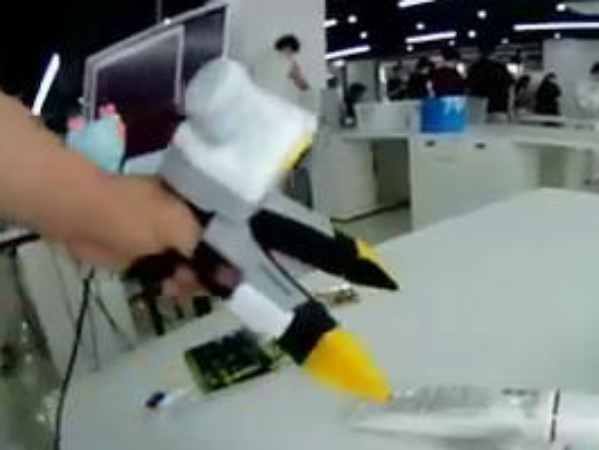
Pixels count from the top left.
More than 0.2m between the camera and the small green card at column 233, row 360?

Yes

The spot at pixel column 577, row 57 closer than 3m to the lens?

No

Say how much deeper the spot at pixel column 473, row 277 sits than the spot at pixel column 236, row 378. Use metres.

0.15m

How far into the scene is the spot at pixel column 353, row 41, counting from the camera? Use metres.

5.54m

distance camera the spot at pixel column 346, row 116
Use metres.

4.26m

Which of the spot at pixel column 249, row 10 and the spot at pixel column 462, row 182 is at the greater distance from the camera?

The spot at pixel column 249, row 10

